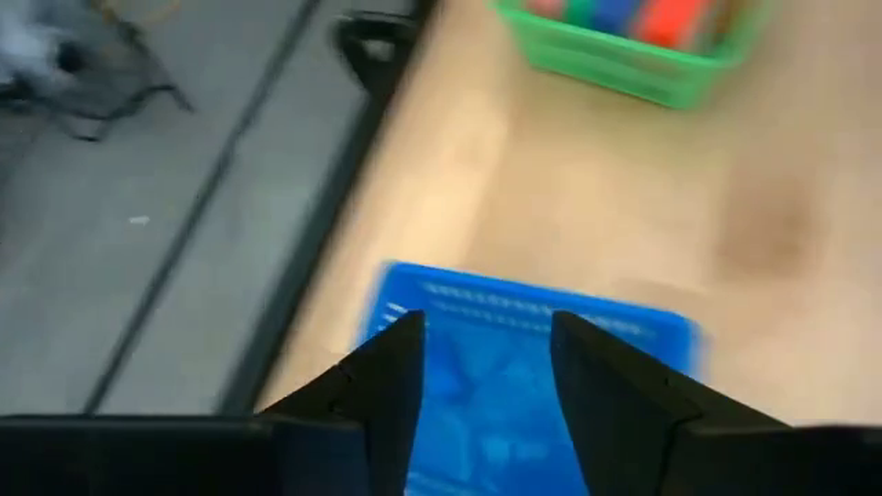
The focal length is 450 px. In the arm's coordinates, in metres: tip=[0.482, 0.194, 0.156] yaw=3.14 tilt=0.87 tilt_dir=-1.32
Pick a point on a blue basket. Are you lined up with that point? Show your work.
Blue basket: pixel (531, 364)
Where the gripper would land if lowered straight down: (548, 414)
Offset right in the picture ≈ -0.007 m
Offset up in the picture ≈ 0.027 m
Picture right, in the arm's axes = (cos(yaw), sin(yaw)) = (cos(3.14), sin(3.14)) = (-1.000, 0.002)
Picture up, in the arm's axes = (-sin(yaw), cos(yaw)) = (-0.002, -1.000)
Move = offset right * picture right + offset up * picture up = -0.007 * (-1.000, 0.002) + 0.027 * (-0.002, -1.000) = (0.007, -0.027) m
Goal = tip + move = (0.482, 0.194) + (0.007, -0.027) = (0.489, 0.167) m
Distance to move = sqrt(0.007^2 + (-0.027)^2) = 0.028 m
Lined up (within 0.02 m)? 0.028 >= 0.02, so no
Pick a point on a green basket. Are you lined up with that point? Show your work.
Green basket: pixel (620, 62)
Where the gripper would land if lowered straight down: (548, 414)
Offset right in the picture ≈ 0.070 m
Offset up in the picture ≈ 0.196 m
Picture right, in the arm's axes = (cos(yaw), sin(yaw)) = (cos(3.14), sin(3.14)) = (-1.000, 0.002)
Picture up, in the arm's axes = (-sin(yaw), cos(yaw)) = (-0.002, -1.000)
Move = offset right * picture right + offset up * picture up = 0.070 * (-1.000, 0.002) + 0.196 * (-0.002, -1.000) = (-0.070, -0.196) m
Goal = tip + move = (0.482, 0.194) + (-0.070, -0.196) = (0.412, -0.002) m
Distance to move = sqrt((-0.070)^2 + (-0.196)^2) = 0.208 m
Lined up (within 0.02 m)? 0.208 >= 0.02, so no
